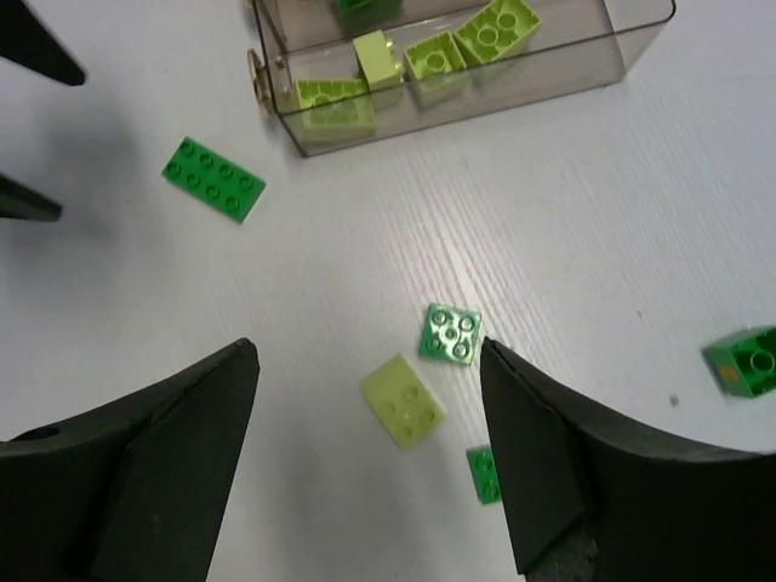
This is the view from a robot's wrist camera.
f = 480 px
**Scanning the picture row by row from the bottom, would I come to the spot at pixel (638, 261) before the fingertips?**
no

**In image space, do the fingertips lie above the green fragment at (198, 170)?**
no

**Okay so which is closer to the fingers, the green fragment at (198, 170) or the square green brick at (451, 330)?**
the square green brick

